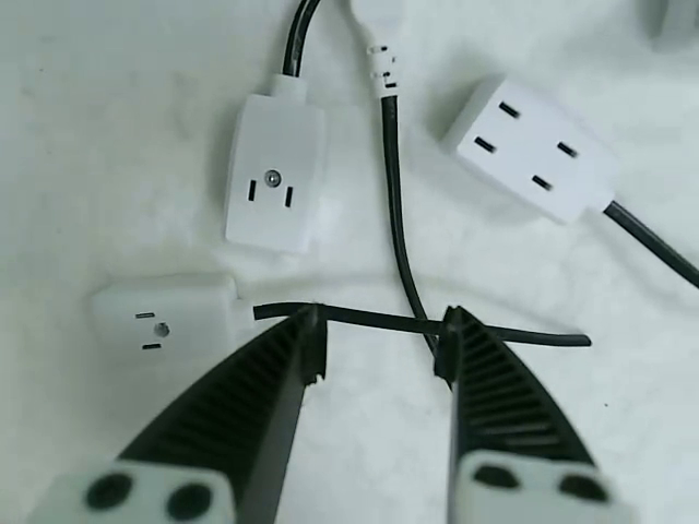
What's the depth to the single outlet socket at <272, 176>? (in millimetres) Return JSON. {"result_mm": 160}
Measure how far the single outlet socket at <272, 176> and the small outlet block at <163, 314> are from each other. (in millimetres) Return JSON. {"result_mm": 63}
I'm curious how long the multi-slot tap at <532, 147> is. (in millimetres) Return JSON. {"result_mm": 57}
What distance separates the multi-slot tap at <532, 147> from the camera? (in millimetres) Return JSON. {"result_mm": 152}
